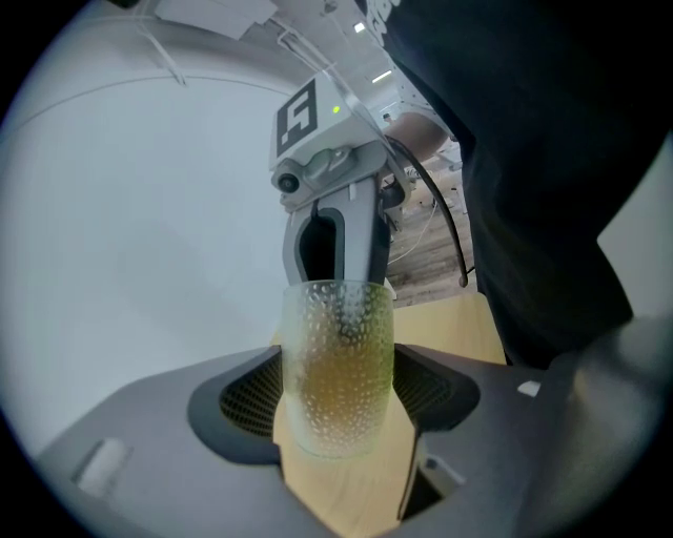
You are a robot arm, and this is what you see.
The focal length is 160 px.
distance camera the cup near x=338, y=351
That's 6.2 centimeters.

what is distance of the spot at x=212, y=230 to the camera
I'd estimate 46.1 centimeters.

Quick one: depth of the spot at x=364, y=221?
9.1 centimeters from the camera.

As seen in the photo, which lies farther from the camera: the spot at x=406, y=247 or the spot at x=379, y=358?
The more distant is the spot at x=406, y=247.

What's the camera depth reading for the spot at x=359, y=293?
The spot at x=359, y=293 sits about 7.1 centimeters away.

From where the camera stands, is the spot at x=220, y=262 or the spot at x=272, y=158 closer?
That would be the spot at x=272, y=158.

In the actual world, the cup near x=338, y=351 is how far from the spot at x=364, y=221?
Just about 7.2 centimeters.

